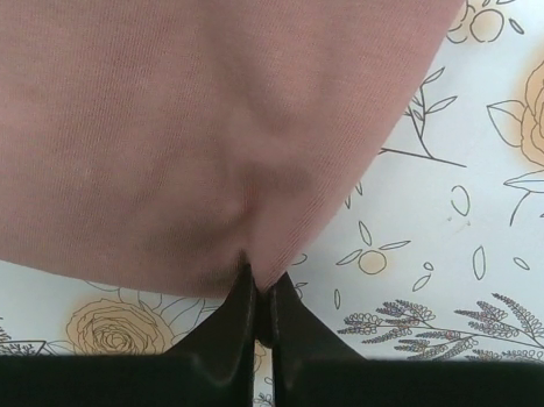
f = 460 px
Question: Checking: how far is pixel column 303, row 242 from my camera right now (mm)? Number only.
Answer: 129

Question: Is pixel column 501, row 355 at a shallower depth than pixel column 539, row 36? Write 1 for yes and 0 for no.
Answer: 0

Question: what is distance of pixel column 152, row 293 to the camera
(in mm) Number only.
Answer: 159

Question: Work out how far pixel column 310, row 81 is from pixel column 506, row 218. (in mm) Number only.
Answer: 76

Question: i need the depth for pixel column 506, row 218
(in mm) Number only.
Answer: 142

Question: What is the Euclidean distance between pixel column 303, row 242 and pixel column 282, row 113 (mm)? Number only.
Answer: 36

